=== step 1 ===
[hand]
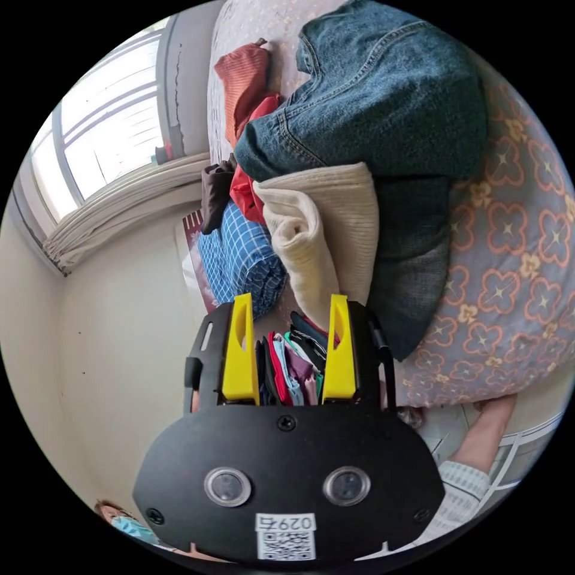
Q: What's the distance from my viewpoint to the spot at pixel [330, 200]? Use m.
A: 0.14 m.
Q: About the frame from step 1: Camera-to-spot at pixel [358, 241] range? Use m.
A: 0.15 m.
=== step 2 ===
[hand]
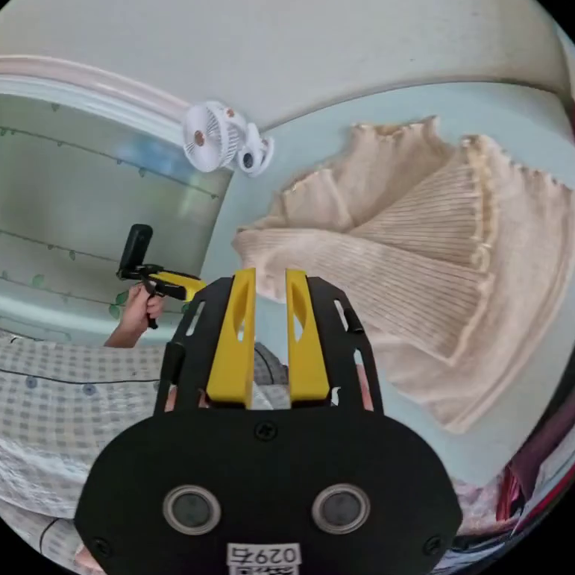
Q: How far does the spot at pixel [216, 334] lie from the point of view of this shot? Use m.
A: 0.08 m.
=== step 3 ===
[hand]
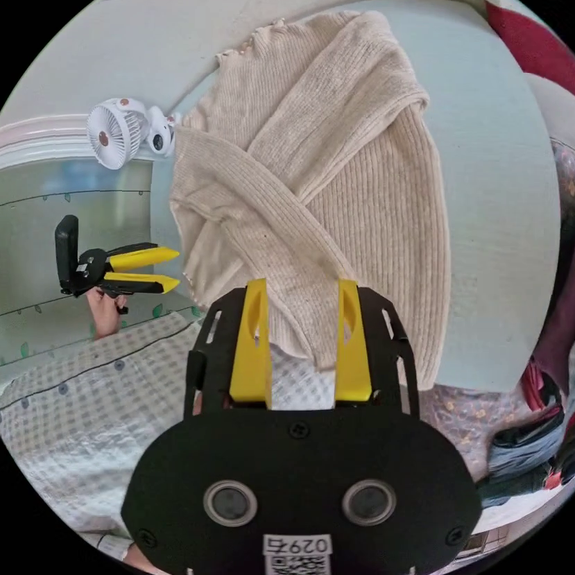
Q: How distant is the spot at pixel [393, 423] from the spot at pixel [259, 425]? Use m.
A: 0.04 m.
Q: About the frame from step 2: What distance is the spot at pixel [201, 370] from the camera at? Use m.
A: 0.06 m.
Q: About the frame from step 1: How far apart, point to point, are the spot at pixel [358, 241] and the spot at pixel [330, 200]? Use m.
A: 0.05 m.
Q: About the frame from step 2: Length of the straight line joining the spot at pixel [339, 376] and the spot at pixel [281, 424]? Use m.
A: 0.03 m.
